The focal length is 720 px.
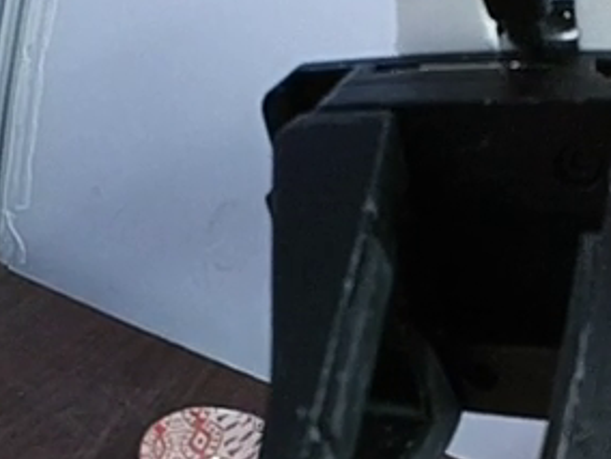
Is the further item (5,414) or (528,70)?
(5,414)

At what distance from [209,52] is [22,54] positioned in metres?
0.213

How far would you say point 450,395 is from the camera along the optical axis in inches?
5.34

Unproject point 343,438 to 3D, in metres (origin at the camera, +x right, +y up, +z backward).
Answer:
(0.004, -0.025, -0.083)

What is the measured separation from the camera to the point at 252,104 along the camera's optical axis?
64.8cm

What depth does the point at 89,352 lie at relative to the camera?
0.614 meters

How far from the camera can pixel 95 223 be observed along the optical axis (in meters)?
0.738

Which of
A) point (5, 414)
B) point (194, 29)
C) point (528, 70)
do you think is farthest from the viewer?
point (194, 29)

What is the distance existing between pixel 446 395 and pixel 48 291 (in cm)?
62.0

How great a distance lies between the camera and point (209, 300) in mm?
717

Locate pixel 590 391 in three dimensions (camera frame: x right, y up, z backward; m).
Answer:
(0.030, -0.017, -0.072)

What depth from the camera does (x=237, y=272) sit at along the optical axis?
0.698 m

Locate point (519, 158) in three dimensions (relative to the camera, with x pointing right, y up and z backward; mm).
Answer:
(32, 11, -107)

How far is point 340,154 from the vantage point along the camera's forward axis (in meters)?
0.106

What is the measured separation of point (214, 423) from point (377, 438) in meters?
0.402

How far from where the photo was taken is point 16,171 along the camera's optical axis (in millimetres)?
750

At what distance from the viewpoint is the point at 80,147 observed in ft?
2.365

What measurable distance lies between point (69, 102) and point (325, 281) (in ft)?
2.227

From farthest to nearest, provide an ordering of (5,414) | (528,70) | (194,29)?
(194,29)
(5,414)
(528,70)

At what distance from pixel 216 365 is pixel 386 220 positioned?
566 mm

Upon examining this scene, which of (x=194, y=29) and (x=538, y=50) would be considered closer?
(x=538, y=50)

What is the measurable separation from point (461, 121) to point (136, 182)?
0.632 meters
